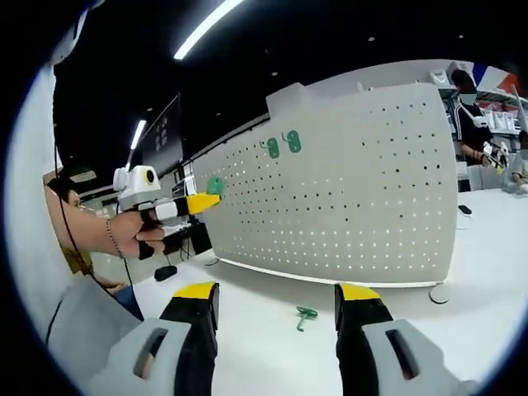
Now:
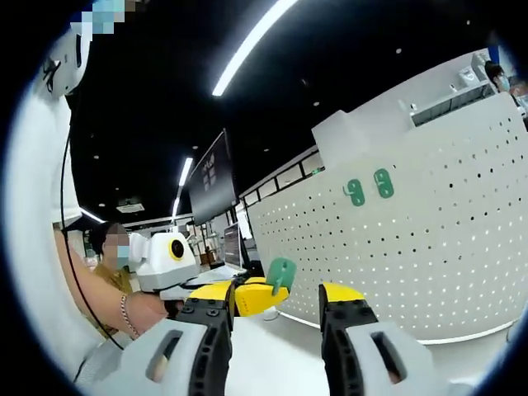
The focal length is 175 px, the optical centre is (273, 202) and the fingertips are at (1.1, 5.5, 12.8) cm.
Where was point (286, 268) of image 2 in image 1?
[217, 182]
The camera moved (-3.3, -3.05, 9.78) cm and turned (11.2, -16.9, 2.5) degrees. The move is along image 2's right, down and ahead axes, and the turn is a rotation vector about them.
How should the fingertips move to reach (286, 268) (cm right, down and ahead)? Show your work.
Same point in image 1: (217, 182)
Lens distortion: too large to triangulate
Depth by eye: about 15.2 cm
Right of the camera: about 1.2 cm
Down from the camera: about 6.0 cm
From the fingertips = (right, down, depth) - fingertips = (1.2, 6.0, 15.2) - (1.1, 5.5, 12.8) = (0.1, 0.5, 2.4) cm
Is that point where the fingertips would close? no
